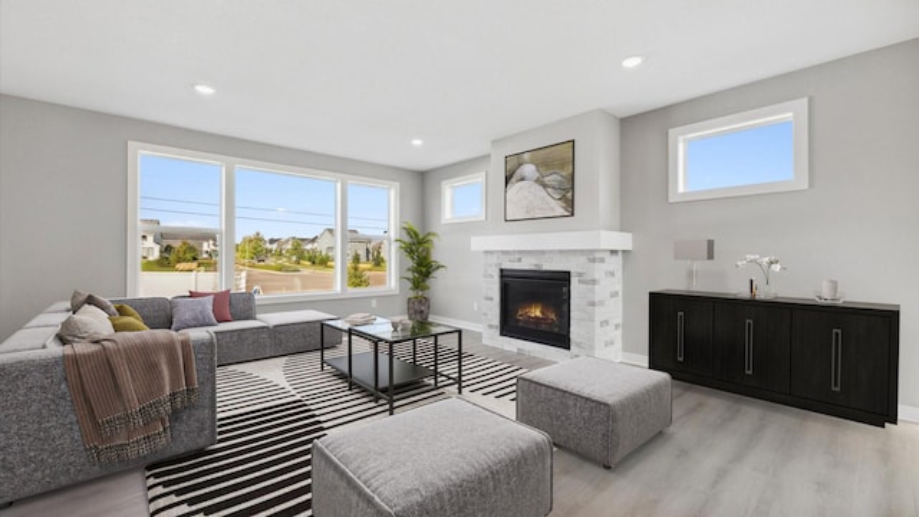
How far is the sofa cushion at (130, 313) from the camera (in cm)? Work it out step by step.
Edge pixels: (114, 305), (143, 322)
Physical size ≈ 28.2 cm
Apparent size = √((143 − 114)² + (322 − 305)²) = 34 px
Focal length ≈ 380 px
Depth = focal length × physical size ÷ apparent size = 380 × 28.2 ÷ 34 = 315.2 cm
